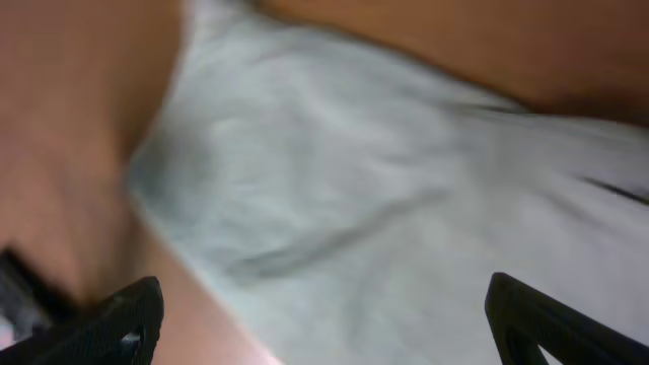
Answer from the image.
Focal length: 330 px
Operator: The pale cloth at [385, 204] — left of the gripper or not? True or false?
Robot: False
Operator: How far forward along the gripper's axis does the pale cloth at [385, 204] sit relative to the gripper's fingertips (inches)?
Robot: 6.5
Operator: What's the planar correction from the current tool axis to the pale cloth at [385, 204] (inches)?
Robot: right by 2.0 and down by 2.2
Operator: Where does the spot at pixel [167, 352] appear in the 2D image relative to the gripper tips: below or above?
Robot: Below
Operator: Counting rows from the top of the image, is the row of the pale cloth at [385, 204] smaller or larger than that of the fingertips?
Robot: Smaller
